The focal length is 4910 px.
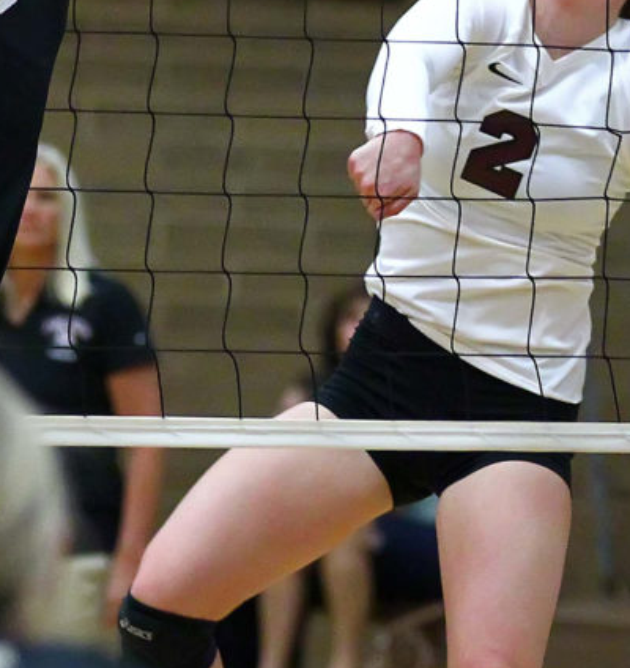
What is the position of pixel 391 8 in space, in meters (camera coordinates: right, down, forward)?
(0.30, -1.29, 19.43)

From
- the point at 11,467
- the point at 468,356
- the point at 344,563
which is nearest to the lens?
the point at 11,467

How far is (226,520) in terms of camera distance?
8342 mm

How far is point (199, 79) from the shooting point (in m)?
19.1

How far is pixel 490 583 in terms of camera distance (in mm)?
7976

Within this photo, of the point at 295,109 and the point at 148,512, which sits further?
the point at 295,109

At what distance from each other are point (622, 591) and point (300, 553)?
903 cm

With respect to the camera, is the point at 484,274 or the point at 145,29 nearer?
the point at 484,274

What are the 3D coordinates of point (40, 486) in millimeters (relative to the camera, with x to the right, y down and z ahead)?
(-216, 120, 3867)

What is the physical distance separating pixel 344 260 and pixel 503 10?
10310 mm

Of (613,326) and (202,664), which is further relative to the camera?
(613,326)

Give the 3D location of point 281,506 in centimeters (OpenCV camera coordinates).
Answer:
(-6, 29, 835)

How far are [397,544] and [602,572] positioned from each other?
781 millimetres

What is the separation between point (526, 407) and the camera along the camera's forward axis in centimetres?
858

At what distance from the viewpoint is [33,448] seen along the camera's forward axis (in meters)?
3.90

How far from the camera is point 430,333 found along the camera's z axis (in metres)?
8.62

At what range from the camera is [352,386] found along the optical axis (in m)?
8.62

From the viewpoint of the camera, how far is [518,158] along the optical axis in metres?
8.56

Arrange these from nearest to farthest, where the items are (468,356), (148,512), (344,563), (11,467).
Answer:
(11,467), (468,356), (148,512), (344,563)

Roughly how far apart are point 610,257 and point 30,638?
14.6 meters

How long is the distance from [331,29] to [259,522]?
10937mm

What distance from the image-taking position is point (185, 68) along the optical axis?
18995 mm

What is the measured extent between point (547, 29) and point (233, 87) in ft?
34.2
